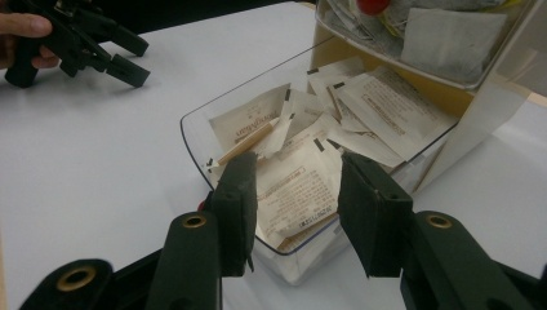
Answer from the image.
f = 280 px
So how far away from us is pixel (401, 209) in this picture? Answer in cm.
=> Around 7.0 centimeters
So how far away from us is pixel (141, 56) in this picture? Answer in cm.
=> Around 37.8 centimeters
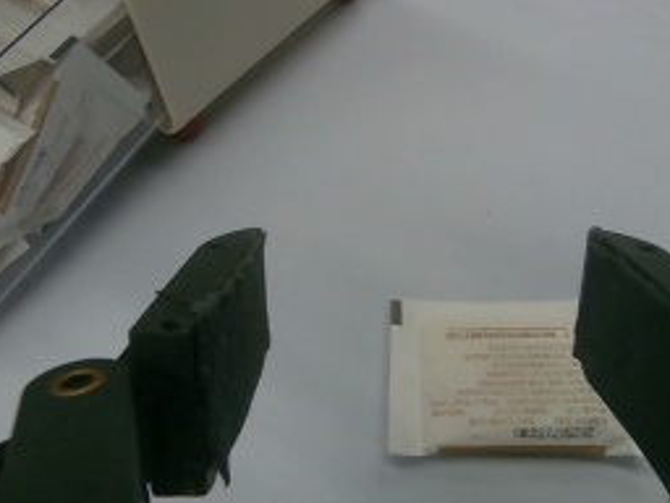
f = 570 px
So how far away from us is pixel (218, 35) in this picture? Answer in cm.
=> Around 21.1 centimeters
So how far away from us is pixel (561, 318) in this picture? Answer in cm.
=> Around 17.4 centimeters
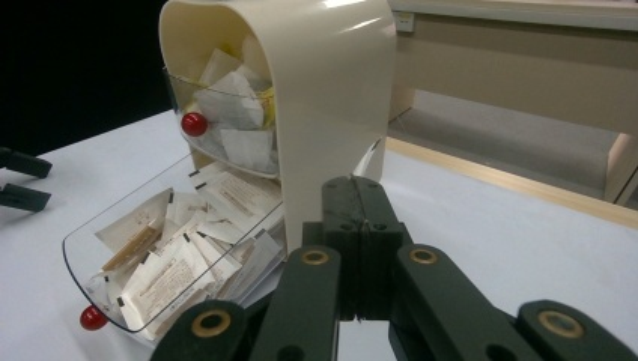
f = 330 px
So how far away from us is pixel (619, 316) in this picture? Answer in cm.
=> Around 25.6 centimeters
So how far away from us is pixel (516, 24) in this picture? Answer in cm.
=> Around 124.1 centimeters
